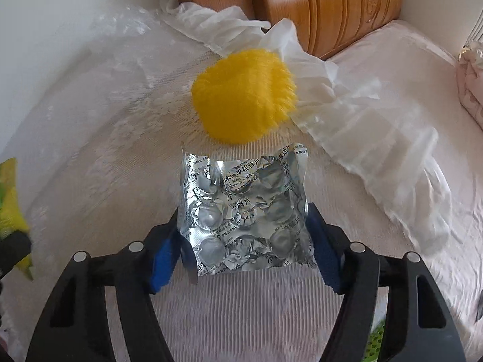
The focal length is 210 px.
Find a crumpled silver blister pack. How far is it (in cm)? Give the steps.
Pixel: (246, 202)
Endpoints: (179, 214), (307, 205)
Span in the image = sqrt((307 - 179)**2 + (214 - 205)**2) = 128 px
True span ~ 6.3 cm
Distance = focal length * true span / span in the image = 210 * 6.3 / 128 = 10.3 cm
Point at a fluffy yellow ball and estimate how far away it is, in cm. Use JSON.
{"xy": [246, 95], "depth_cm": 12.9}
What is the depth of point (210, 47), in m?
0.224
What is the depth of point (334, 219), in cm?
13.0
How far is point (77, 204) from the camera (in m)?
0.147
